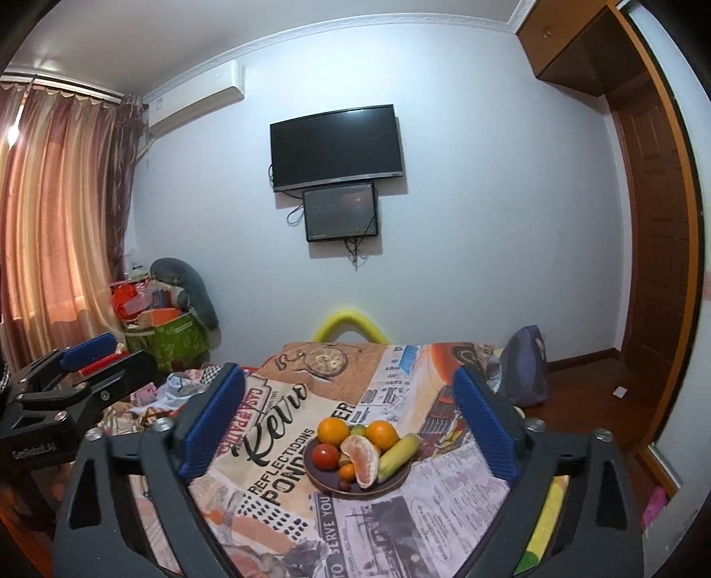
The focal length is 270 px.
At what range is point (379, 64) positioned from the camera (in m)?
1.245

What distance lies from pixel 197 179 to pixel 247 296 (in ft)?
2.909

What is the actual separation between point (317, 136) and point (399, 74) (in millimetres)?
667

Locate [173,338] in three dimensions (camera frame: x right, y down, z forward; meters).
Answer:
(-1.054, 0.268, 1.408)

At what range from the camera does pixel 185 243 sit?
1652 millimetres

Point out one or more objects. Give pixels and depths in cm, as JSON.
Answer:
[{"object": "banana", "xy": [399, 451], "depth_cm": 41.1}]

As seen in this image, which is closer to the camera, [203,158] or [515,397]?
[515,397]

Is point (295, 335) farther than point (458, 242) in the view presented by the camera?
Yes

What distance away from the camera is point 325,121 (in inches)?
51.61

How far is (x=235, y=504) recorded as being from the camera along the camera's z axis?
32.6cm

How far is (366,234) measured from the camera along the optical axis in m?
1.415

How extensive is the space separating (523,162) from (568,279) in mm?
790

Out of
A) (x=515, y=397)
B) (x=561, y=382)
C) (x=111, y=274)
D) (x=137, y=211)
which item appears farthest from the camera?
(x=137, y=211)

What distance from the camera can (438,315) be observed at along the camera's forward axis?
1.521 meters

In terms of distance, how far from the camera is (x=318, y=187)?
1417 millimetres

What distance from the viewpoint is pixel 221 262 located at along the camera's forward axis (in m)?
1.643

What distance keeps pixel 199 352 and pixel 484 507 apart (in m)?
1.833

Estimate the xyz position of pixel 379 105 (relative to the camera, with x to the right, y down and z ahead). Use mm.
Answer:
(175, -1043, 1253)
